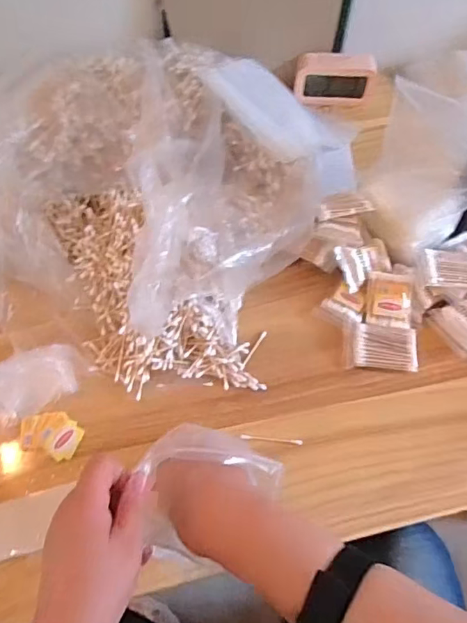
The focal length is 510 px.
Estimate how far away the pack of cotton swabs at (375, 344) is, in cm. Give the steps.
Endpoints: (343, 346), (417, 350)
True span ≈ 9.5 cm
Span in pixels = √((417 - 343)² + (350 - 346)²) = 74 px
Depth = focal length × true span / span in pixels = 510 × 9.5 / 74 = 65.5 cm
